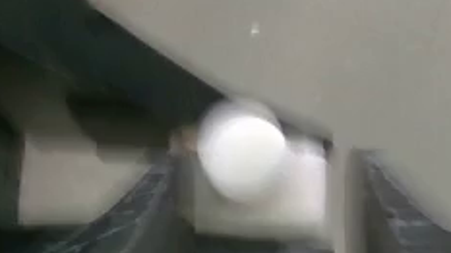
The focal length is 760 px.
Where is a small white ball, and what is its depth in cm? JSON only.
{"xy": [240, 143], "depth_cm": 13.3}
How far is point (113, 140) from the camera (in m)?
0.178
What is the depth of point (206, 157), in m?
0.135
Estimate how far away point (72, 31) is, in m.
0.140
